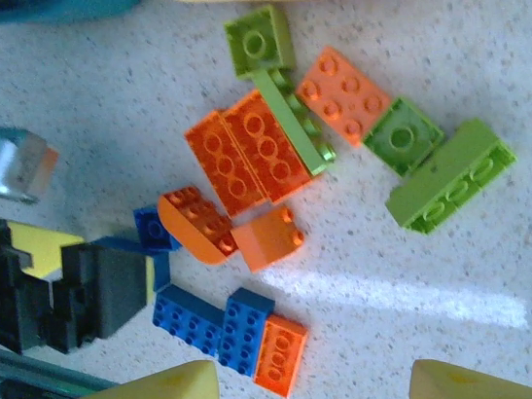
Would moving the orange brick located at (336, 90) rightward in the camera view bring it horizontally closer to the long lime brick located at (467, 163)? Yes.
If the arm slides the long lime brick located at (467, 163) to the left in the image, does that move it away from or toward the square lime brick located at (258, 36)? Toward.
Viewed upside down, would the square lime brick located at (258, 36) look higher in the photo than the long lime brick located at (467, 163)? No.
